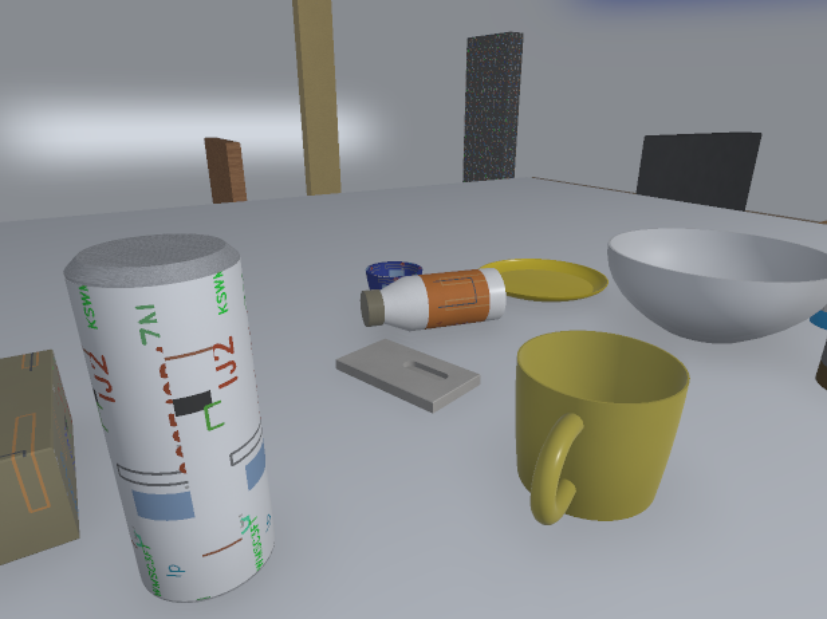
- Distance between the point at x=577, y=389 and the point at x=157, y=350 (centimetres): 22.1 cm
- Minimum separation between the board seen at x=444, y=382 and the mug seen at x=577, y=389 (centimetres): 6.2 cm
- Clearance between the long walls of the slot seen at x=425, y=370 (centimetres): 1.2 cm
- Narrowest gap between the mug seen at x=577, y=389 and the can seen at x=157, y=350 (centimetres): 10.6 cm
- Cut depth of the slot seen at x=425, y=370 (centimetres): 0.4 cm
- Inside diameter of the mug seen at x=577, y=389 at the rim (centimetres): 7.7 cm
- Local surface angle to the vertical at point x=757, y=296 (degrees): 9°
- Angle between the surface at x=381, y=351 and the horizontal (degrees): 0°
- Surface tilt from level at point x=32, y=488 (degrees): 90°
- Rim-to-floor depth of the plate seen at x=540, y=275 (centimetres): 0.9 cm
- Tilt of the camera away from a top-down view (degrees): 69°
